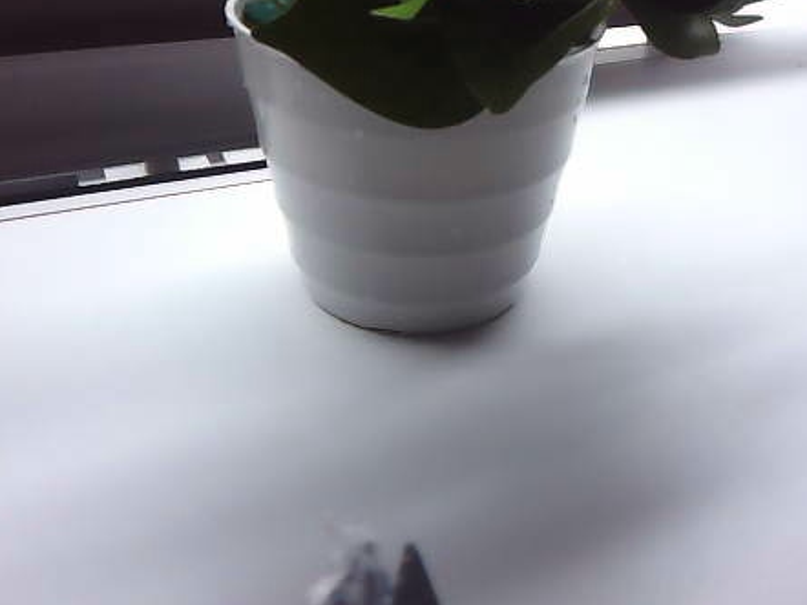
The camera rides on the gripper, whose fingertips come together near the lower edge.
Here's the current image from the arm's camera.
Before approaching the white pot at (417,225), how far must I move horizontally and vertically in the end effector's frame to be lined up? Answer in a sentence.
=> It's 1.3 centimeters left and 7.8 centimeters down in the gripper's frame.
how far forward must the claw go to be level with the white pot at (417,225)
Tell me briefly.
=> Something like 23.6 centimeters.
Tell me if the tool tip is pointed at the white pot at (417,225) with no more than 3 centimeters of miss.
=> no
